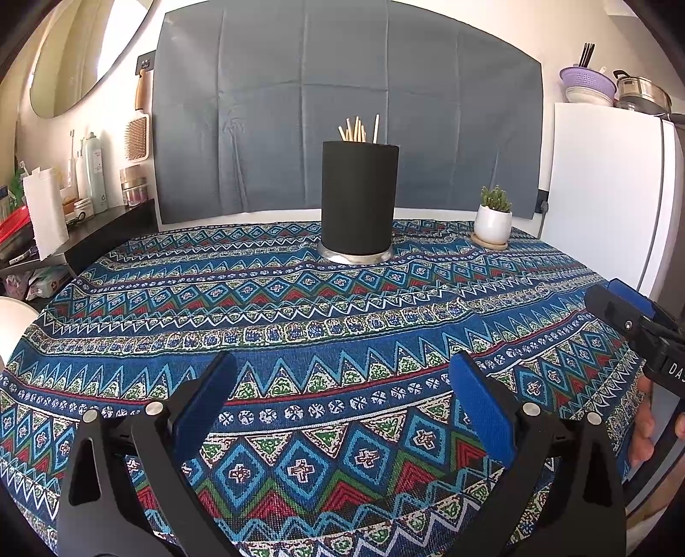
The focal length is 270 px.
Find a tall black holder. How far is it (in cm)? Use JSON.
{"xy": [360, 172], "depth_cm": 31.3}
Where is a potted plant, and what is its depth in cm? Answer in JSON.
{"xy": [493, 219], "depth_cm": 43.5}
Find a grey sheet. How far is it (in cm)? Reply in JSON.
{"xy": [257, 82], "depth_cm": 45.6}
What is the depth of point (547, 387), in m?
0.158
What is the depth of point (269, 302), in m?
0.270
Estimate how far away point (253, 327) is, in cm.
23.2
